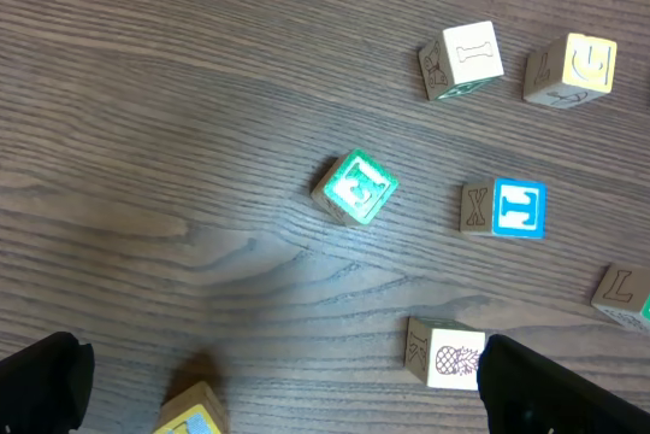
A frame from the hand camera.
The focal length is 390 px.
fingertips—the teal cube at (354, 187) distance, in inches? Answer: 4.9
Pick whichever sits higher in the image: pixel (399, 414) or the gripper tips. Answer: the gripper tips
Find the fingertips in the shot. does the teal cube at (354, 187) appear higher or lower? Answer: higher
